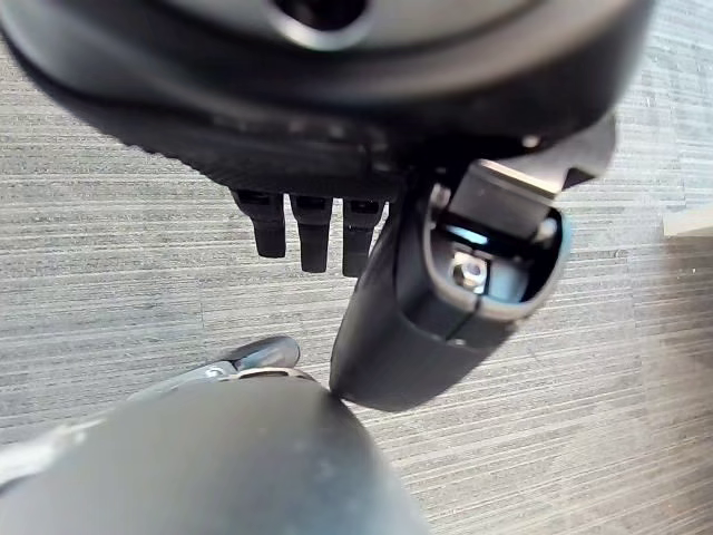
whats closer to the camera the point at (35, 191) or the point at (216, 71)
The point at (216, 71).
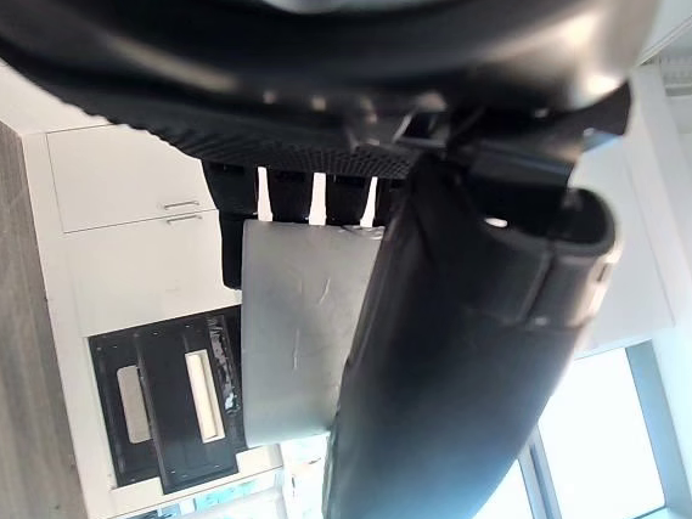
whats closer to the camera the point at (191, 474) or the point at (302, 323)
The point at (302, 323).
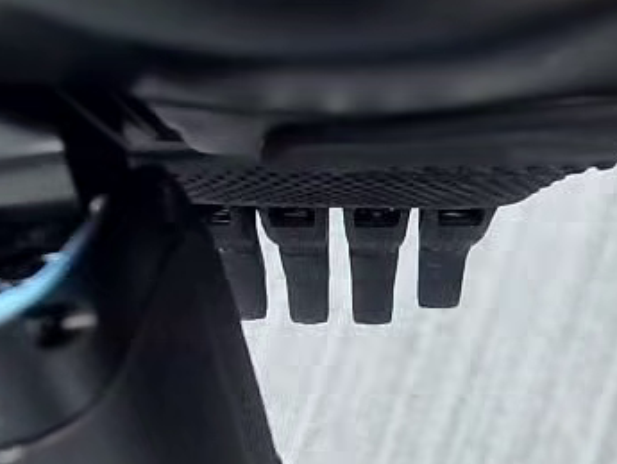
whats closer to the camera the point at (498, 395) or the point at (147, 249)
The point at (147, 249).
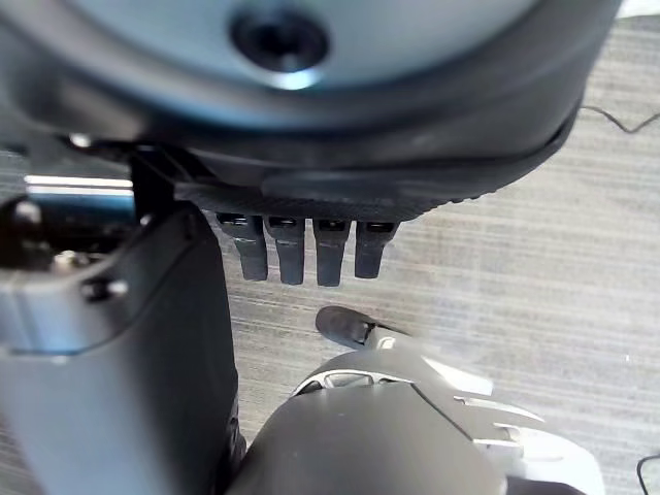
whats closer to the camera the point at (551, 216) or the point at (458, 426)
The point at (458, 426).
